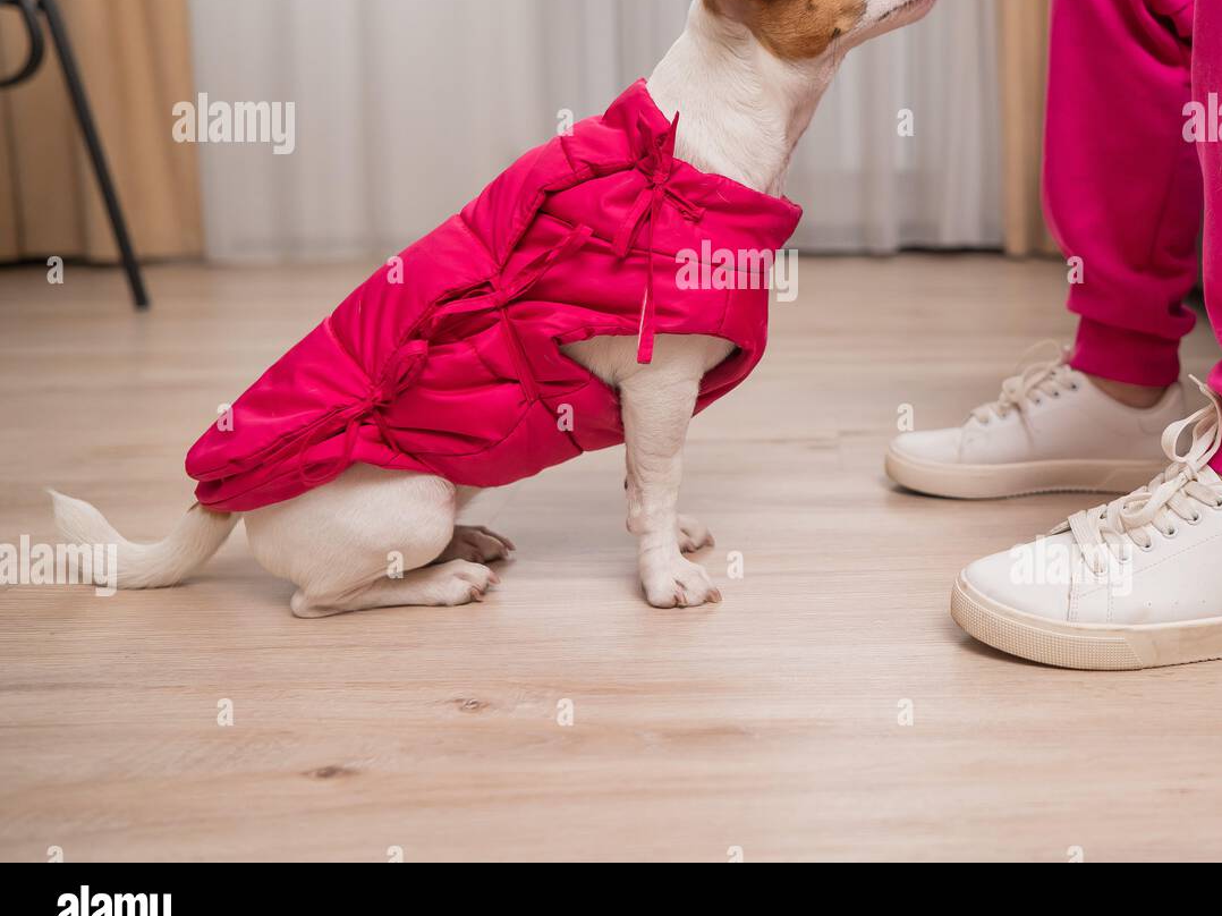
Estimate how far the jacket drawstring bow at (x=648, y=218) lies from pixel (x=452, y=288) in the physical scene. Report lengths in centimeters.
13.0
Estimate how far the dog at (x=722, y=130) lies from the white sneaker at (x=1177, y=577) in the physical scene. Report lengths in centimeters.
39.3
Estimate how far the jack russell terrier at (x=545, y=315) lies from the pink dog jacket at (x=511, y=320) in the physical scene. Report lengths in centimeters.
2.2
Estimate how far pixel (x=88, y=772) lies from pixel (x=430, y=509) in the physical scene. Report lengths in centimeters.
26.2
